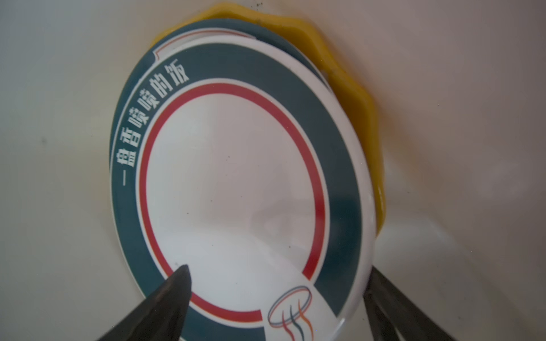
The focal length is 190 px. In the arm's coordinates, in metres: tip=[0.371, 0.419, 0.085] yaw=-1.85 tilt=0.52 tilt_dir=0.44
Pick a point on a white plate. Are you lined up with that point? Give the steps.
White plate: pixel (236, 192)
Spot straight below the gripper: (283, 256)
Offset right in the image ≈ -0.031 m
Offset up in the image ≈ 0.034 m
Image right, in the arm's axes = (cos(yaw), sin(yaw)) = (cos(-1.85), sin(-1.85)) = (-0.276, -0.961)
Image up, in the arm's axes = (-sin(yaw), cos(yaw)) = (0.961, -0.276)
Move = offset right × image right + offset up × image up = -0.031 × (-0.276, -0.961) + 0.034 × (0.961, -0.276) = (0.041, 0.020) m
New position = tip + move = (0.371, 0.419) + (0.041, 0.020) = (0.412, 0.439) m
Length of the move = √(0.041² + 0.020²) = 0.046 m
Lined up (within 0.02 m)? 0.046 ≥ 0.02, so no
